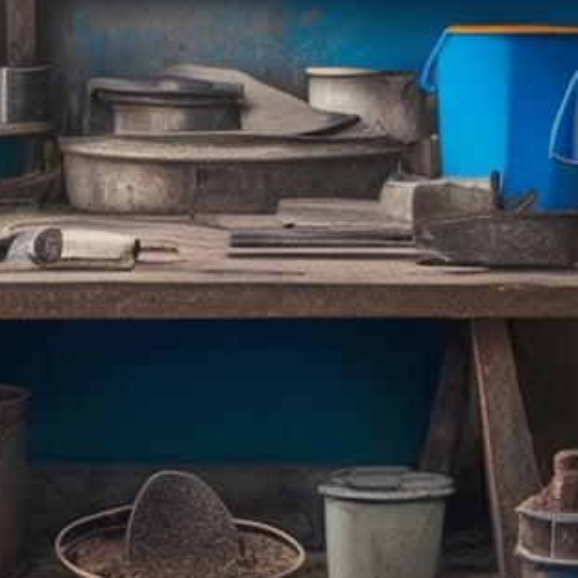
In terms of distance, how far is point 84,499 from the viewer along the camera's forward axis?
16.0 ft

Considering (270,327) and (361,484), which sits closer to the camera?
(361,484)

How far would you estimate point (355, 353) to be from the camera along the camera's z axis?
16.2 feet

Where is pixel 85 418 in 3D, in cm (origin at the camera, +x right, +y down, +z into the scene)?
(-49, 31, 492)

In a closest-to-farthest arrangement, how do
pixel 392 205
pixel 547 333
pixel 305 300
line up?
pixel 305 300, pixel 392 205, pixel 547 333

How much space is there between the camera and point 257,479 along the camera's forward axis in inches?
194

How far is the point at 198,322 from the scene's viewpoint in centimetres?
490

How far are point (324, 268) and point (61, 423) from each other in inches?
55.5

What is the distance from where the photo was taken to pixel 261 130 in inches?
197

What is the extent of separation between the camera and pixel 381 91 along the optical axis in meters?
5.59

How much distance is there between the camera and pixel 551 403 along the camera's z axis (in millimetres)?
5270

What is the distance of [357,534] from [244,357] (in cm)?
114

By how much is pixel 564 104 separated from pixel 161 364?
3.84 ft

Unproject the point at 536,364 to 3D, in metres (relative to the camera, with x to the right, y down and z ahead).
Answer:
(0.64, 0.20, 5.29)

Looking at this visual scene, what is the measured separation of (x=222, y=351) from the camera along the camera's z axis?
16.2 feet

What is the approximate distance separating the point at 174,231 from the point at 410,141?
53.9 inches

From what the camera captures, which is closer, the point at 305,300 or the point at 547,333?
the point at 305,300

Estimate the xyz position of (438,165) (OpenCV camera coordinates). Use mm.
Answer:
(404, -334, 5571)

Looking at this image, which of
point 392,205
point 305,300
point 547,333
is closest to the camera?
point 305,300

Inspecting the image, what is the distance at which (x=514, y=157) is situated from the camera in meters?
4.74

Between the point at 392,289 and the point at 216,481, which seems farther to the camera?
the point at 216,481

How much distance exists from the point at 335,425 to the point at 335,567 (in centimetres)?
105

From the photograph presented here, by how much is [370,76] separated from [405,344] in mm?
958
